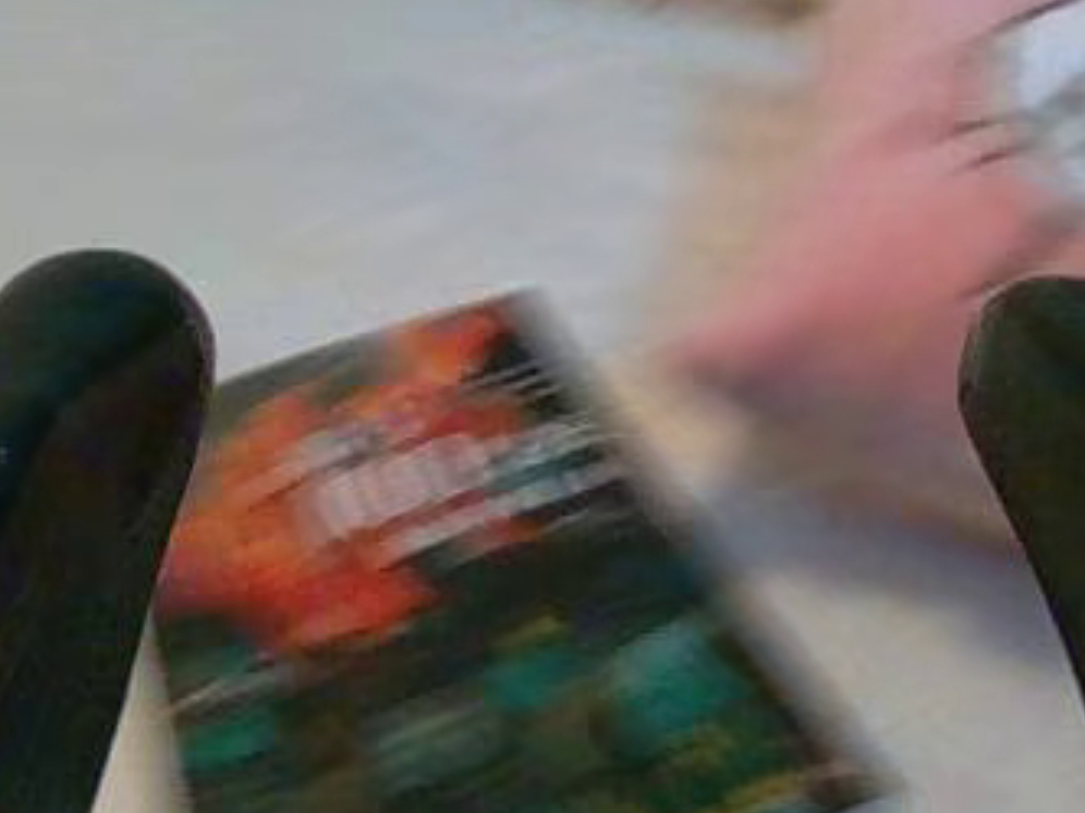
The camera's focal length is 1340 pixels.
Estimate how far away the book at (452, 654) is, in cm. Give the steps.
True size ≈ 12.9 cm
Edge pixels: (180, 761), (700, 558)
Size in the image = √((700 − 180)² + (761 − 558)²) = 558 px
Depth = focal length × true size ÷ size in the image = 1340 × 12.9 ÷ 558 = 31.0 cm
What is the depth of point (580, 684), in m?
0.30
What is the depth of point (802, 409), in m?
0.31
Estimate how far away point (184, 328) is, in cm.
9.8
